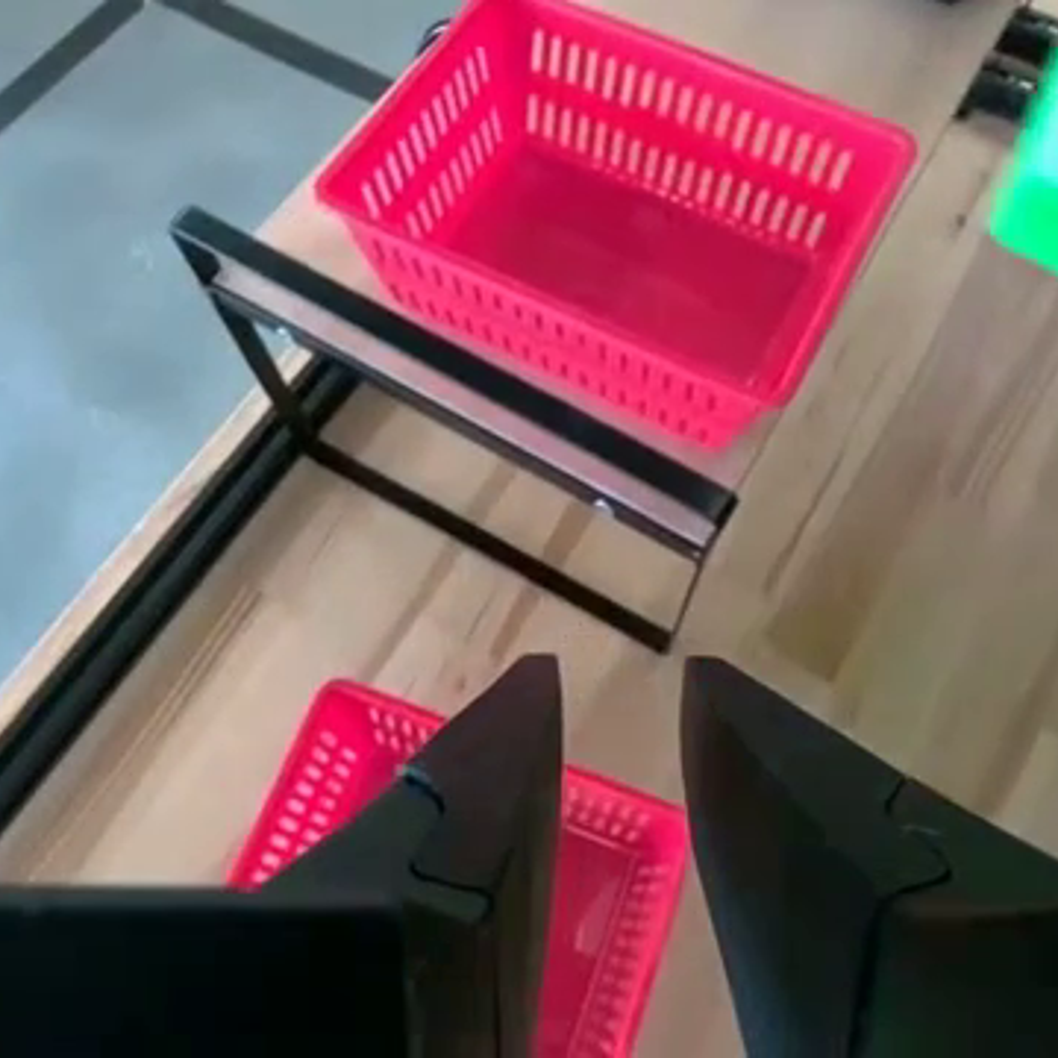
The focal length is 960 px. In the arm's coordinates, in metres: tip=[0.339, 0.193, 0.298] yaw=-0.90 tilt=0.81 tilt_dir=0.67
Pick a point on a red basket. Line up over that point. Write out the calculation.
Red basket: at (612, 204)
Spot straight below the gripper: (580, 919)
Offset right in the picture ≈ 0.013 m
Offset up in the picture ≈ 0.236 m
Picture right, in the arm's axes = (cos(yaw), sin(yaw)) = (cos(-0.90), sin(-0.90)) = (0.622, -0.783)
Picture up, in the arm's axes = (-sin(yaw), cos(yaw)) = (0.783, 0.622)
Move = offset right · picture right + offset up · picture up = 0.013 · (0.622, -0.783) + 0.236 · (0.783, 0.622) = (0.193, 0.137) m
Goal = tip + move = (0.339, 0.193) + (0.193, 0.137) = (0.532, 0.330) m
Length of the move = √(0.193² + 0.137²) = 0.237 m
Lined up already (within 0.02 m)? 0.237 ≥ 0.02, so no
